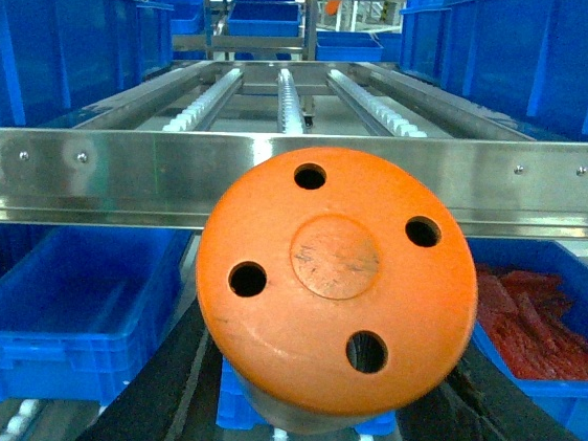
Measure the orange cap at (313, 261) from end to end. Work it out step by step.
Real size ≈ 4.4 cm
Edge pixels: (235, 183), (436, 384)
Apparent size = √((436 - 235)² + (384 - 183)²) = 284 px
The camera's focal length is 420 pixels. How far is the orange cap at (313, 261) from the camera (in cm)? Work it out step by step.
Depth = focal length × real size / apparent size = 420 × 4.4 / 284 = 6.5 cm
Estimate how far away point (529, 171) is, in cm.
38.9
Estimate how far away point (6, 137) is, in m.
0.380
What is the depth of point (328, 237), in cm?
6.6
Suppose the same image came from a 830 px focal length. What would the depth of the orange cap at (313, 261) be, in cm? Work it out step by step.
Depth = focal length × real size / apparent size = 830 × 4.4 / 284 = 12.9 cm
